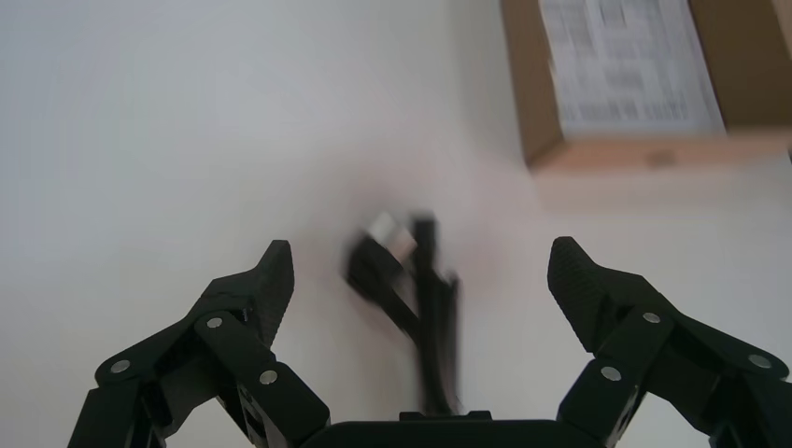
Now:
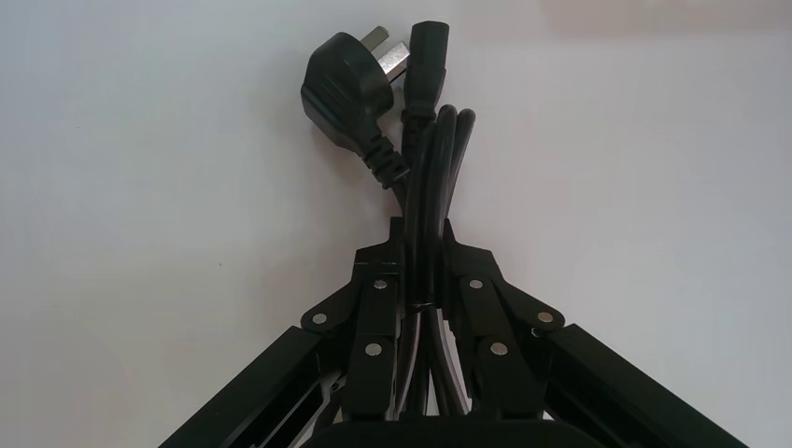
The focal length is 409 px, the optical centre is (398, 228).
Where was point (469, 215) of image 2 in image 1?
[471, 346]
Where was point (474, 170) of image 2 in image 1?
[475, 312]
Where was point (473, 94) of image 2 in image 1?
[473, 258]
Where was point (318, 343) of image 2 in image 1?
on the gripper
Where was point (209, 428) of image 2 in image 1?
on the gripper
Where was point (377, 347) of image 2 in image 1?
on the gripper
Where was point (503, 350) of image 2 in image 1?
on the gripper
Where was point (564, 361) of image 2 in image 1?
on the gripper
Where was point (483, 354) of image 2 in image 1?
on the gripper
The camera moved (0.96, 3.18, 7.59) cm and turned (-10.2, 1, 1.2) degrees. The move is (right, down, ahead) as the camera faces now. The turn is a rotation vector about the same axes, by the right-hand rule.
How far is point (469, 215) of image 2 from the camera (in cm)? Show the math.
In image 1: (471, 346)
Lens distortion: small
Corrected for the turn = (471, 346) rotated by (10.2, -1, -1.2) degrees = (463, 269)
Parallax in y = 269 - 215 = 54 px
Pixels from centre = 269 - 228 = 41 px
Depth = (focal length × move down - pixels from centre × move ahead) / parallax = (409 × 3.18 - 41 × 7.59) / 54 = (1300.62 - 311.19) / 54 = 989.43 / 54 = 18.3 cm
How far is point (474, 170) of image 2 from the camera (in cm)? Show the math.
In image 1: (475, 312)
Lens distortion: small
Corrected for the turn = (475, 312) rotated by (10.2, -1, -1.2) degrees = (467, 236)
Parallax in y = 236 - 170 = 66 px
Pixels from centre = 236 - 228 = 8 px
Depth = (focal length × move down - pixels from centre × move ahead) / parallax = (409 × 3.18 - 8 × 7.59) / 66 = (1300.62 - 60.72) / 66 = 1239.9 / 66 = 18.8 cm
